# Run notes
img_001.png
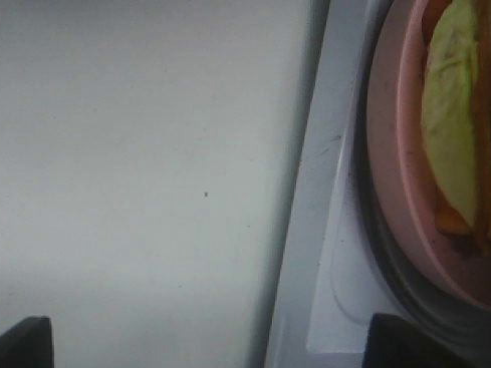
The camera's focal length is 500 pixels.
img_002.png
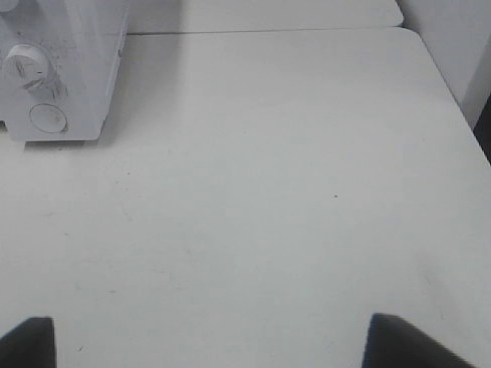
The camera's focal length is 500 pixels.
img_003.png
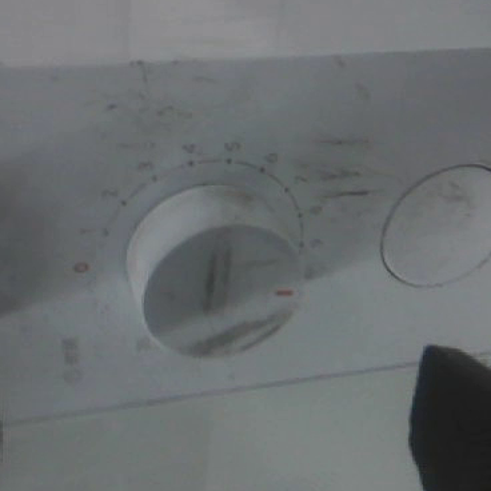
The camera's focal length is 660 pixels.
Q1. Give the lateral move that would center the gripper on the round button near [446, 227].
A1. Right: 6.2 cm

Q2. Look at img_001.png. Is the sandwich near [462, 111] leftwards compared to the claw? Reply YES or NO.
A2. NO

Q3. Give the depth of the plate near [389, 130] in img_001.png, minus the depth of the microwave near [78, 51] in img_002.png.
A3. -23.1 cm

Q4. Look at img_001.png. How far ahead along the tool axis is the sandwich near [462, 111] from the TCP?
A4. 15.3 cm

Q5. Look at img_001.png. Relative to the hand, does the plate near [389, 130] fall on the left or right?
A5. Right

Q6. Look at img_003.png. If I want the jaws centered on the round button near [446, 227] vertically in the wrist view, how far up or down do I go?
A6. Up: 1.2 cm

